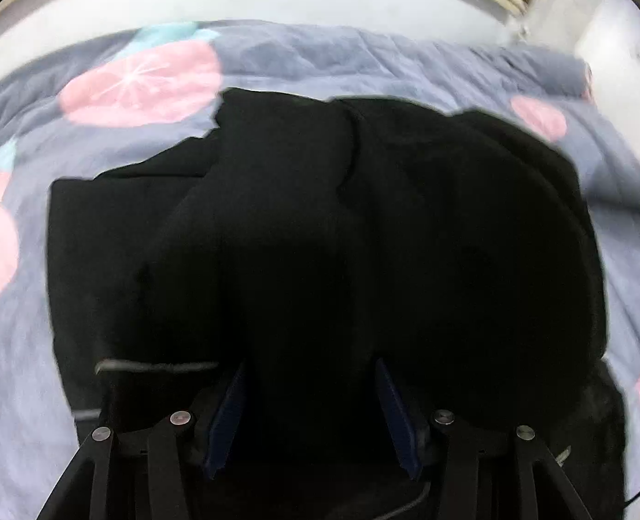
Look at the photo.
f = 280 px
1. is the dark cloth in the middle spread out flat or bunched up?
it's bunched up and loosely folded over itself.
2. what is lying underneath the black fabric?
a grey-blue quilt with pink shapes on it is underneath it.
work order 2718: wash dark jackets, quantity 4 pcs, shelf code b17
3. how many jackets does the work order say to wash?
4 pcs
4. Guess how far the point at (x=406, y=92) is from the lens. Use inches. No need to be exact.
14 in.
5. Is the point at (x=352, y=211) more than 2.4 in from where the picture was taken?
Yes
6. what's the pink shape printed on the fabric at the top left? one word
oval
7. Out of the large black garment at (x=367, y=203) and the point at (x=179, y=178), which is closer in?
The large black garment at (x=367, y=203) is nearer.
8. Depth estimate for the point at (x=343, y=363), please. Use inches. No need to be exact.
Approximately 4 in.
